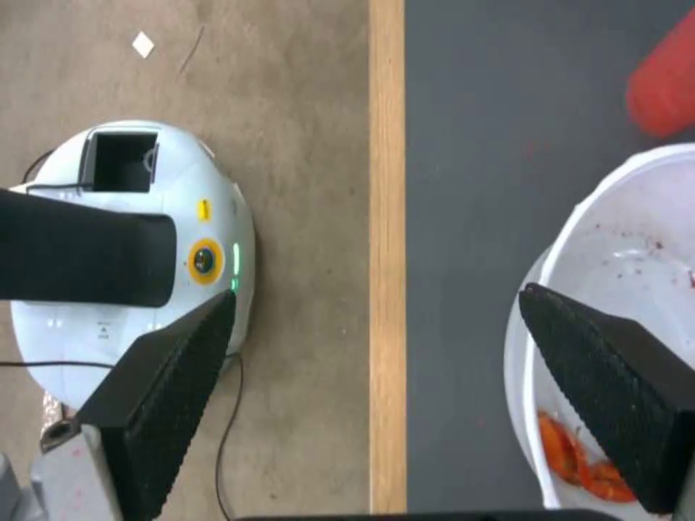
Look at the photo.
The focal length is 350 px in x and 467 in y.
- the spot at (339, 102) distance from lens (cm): 115.6
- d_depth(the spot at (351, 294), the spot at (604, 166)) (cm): 80.2
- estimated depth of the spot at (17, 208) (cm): 62.1
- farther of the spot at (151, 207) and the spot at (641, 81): spot at (151, 207)
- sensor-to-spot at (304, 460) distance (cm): 108.7
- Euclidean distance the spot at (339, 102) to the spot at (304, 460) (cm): 86.9
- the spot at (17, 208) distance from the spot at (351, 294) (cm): 79.6
